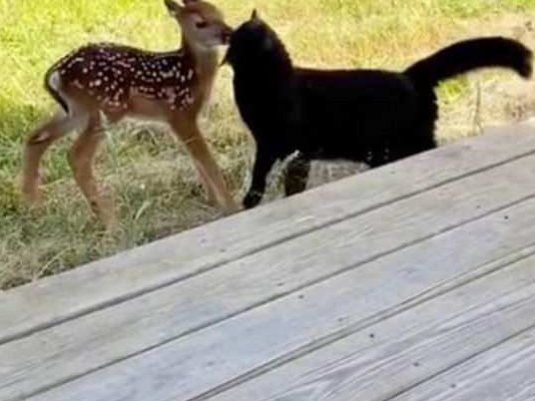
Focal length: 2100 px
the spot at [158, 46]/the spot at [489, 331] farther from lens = the spot at [158, 46]
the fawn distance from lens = 4.30 meters
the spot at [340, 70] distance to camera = 4.63 meters
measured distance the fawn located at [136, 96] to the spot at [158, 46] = 0.12 meters
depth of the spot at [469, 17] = 4.87 meters
